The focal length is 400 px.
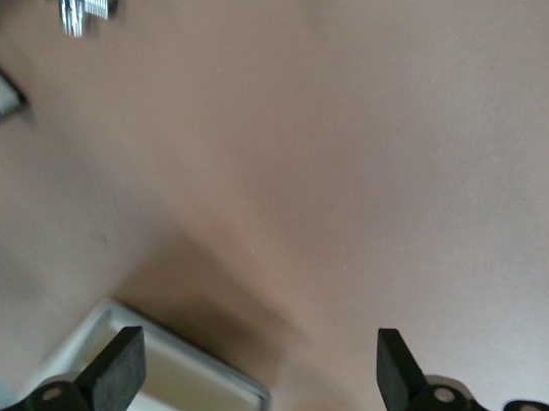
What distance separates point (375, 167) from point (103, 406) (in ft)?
0.848

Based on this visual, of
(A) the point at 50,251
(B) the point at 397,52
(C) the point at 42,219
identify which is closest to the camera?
(B) the point at 397,52

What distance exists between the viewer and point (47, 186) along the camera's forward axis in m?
0.419

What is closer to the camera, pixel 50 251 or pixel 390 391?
pixel 390 391

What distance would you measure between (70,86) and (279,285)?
0.280 m

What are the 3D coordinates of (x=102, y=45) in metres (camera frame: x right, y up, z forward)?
(-0.133, 0.124, 0.306)

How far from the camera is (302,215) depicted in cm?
37.0

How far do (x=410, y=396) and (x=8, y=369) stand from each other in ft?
2.815

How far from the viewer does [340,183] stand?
33.9cm

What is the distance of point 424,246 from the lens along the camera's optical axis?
1.187 feet

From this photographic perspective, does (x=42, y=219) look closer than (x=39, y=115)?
No

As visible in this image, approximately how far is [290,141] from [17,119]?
25.8 cm

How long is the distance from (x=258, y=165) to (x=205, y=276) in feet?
0.568

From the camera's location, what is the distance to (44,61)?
326mm

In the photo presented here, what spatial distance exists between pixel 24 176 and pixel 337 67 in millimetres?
342

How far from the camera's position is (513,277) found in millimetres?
362

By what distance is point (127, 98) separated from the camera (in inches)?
13.01

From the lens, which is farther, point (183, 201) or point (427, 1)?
point (183, 201)

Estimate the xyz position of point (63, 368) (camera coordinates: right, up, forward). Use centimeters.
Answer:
(-23.5, -18.2, 44.5)

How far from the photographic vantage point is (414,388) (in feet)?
0.373

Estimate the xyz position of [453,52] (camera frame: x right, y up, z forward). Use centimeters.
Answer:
(11.9, 10.2, 25.6)

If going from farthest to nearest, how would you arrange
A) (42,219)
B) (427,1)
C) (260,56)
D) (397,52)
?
(42,219), (260,56), (397,52), (427,1)

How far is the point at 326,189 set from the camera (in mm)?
346
